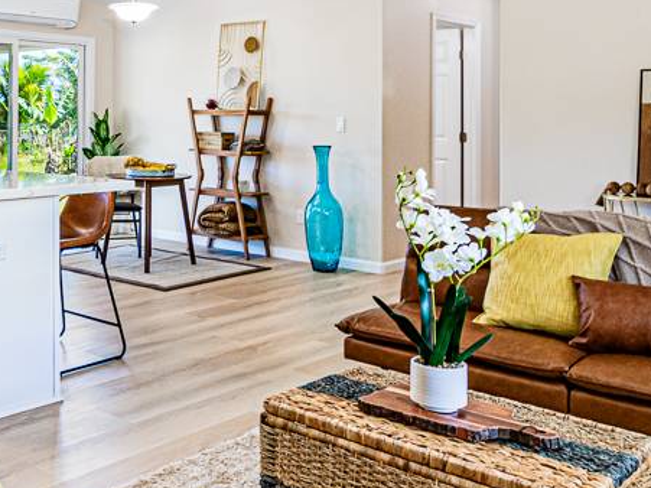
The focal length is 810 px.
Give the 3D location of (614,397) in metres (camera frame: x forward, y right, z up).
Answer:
(2.92, 0.85, -0.46)

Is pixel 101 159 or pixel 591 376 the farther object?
pixel 101 159

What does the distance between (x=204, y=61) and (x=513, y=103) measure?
2.88 metres

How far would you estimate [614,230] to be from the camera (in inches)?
141

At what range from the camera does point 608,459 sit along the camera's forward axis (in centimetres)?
202

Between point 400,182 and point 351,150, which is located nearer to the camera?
point 400,182

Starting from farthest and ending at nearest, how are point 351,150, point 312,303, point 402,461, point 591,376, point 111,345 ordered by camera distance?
point 351,150 → point 312,303 → point 111,345 → point 591,376 → point 402,461

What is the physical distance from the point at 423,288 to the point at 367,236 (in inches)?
186

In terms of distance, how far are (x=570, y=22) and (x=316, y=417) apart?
14.5 ft

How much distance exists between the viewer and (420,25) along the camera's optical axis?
6.97 meters

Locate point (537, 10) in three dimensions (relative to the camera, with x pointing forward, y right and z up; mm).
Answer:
(5856, 1358, 1578)

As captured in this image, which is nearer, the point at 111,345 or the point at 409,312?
the point at 409,312

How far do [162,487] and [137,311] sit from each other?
8.06ft

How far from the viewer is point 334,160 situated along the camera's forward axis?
6.88 m

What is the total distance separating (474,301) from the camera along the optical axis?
364 centimetres

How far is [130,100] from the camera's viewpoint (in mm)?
8023

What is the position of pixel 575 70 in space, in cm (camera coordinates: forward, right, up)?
(578, 155, 115)

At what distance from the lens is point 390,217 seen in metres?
6.72

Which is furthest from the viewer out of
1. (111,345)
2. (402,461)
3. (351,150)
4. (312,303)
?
(351,150)

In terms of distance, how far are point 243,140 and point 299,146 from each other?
0.48 m

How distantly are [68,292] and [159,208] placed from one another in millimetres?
2654

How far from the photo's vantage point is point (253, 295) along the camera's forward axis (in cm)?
563

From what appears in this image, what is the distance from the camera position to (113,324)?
4.58 m
